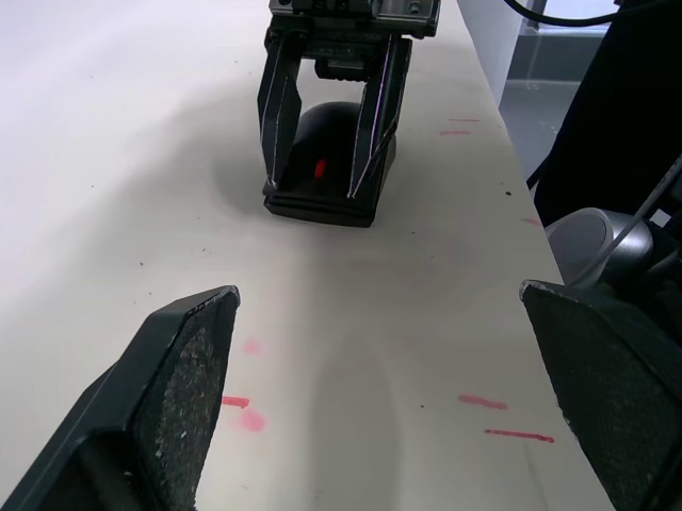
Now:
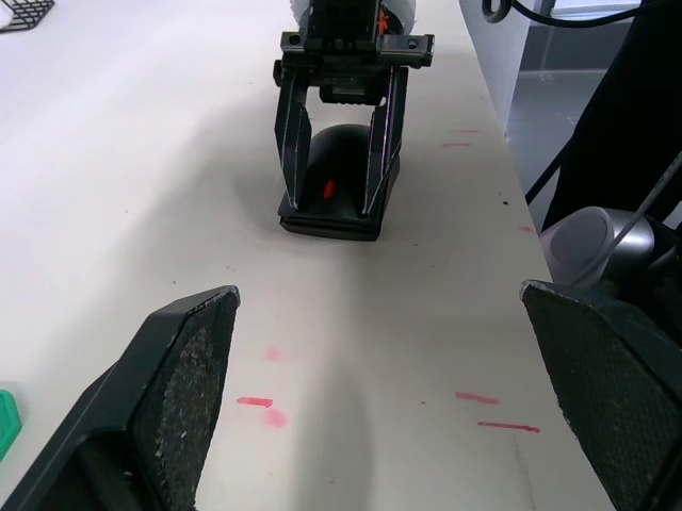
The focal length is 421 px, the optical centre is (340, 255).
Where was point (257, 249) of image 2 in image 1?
[237, 233]
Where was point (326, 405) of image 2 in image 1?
[310, 407]
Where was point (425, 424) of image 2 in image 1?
[424, 431]
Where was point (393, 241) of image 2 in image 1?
[388, 228]
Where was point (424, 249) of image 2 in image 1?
[421, 238]
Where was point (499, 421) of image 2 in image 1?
[507, 428]
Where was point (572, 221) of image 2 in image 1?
[566, 223]
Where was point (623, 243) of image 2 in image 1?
[622, 245]
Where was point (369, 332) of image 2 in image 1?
[360, 326]
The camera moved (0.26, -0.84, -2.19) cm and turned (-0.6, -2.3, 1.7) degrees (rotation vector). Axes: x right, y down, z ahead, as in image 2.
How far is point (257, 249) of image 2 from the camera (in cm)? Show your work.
Match in image 1: (237, 233)
Lens distortion: small
Corrected for the turn = (237, 233) rotated by (0.6, 2.3, -1.7) degrees = (254, 232)
Shift in y = 232 − 249 = -17 px
Pixels from centre = 232 − 255 = -23 px
Depth = (focal length × move down − pixels from centre × move ahead) / shift = (421 × (-0.84) − (-23) × (-2.19)) / (-17) = (-353.64 − 50.37) / (-17) = -404.01 / (-17) = 23.8 cm
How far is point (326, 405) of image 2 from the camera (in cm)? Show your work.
Match in image 1: (310, 407)
Lens distortion: small
Corrected for the turn = (310, 407) rotated by (0.6, 2.3, -1.7) degrees = (331, 402)
Shift in x = 331 − 326 = 5 px, too small to triangulate
Depth ≈ 16.9 cm
